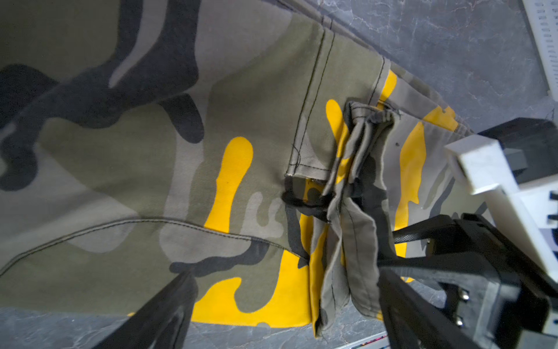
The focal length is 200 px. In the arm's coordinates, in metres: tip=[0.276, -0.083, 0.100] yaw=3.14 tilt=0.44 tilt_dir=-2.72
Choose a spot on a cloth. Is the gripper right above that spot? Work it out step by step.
Cloth: pixel (171, 112)
Going straight down, the gripper lands at: (251, 230)
Offset right in the picture ≈ -0.040 m
Offset up in the picture ≈ 0.074 m
Picture right, in the arm's axes = (cos(yaw), sin(yaw)) = (cos(3.14), sin(3.14)) = (-1.000, 0.002)
Picture up, in the arm's axes = (-sin(yaw), cos(yaw)) = (-0.002, -1.000)
Move = offset right × picture right + offset up × picture up = -0.040 × (-1.000, 0.002) + 0.074 × (-0.002, -1.000) = (0.040, -0.074) m
New position = tip + move = (0.276, -0.083) + (0.040, -0.074) = (0.316, -0.157) m
Length of the move = √(0.040² + (-0.074)²) = 0.084 m
Lined up (within 0.02 m)? 0.084 ≥ 0.02, so no
